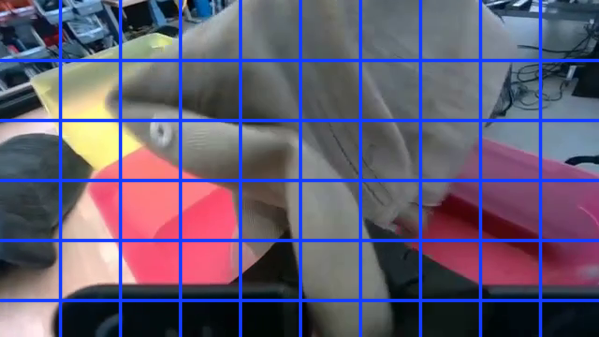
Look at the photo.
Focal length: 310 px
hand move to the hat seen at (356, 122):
1 cm to the right / 3 cm up / 3 cm forward.
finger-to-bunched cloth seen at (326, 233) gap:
4 cm.
